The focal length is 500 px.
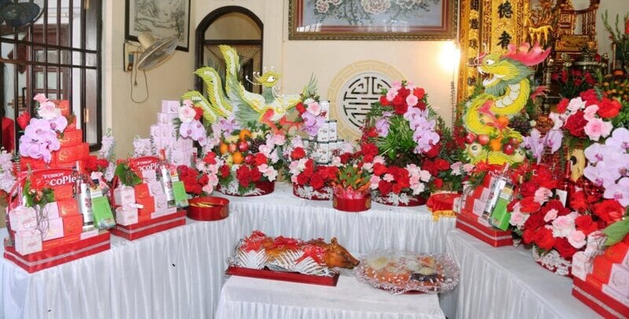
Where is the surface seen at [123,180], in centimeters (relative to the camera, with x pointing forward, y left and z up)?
(230, 88, -10)

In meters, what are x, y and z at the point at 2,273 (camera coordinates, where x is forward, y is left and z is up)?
(1.93, 1.20, -0.44)

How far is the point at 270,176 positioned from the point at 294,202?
215 mm

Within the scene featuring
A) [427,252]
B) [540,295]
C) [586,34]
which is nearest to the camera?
[540,295]

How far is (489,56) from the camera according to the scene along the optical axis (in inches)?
105

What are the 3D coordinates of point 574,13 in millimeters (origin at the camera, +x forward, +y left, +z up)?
(5137, -2672, 1502)

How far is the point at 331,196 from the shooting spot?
3.08m

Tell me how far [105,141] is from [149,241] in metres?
0.53

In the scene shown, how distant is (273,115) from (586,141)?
178 cm

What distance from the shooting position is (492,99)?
9.07 feet

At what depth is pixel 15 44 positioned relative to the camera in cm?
327

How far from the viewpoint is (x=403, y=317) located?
2229mm

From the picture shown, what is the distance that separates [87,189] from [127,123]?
7.84 feet

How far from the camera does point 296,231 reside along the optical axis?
9.74ft

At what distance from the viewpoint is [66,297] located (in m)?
1.95

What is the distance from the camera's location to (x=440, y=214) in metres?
2.75

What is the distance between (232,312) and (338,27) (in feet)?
12.5

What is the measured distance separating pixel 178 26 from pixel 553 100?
3893 mm

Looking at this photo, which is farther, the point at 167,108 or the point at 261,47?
the point at 261,47

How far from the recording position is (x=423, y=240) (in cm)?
282

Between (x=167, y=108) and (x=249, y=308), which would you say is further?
(x=167, y=108)

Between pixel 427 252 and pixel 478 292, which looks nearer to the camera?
pixel 478 292

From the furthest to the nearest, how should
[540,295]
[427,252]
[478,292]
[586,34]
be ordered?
[586,34] → [427,252] → [478,292] → [540,295]
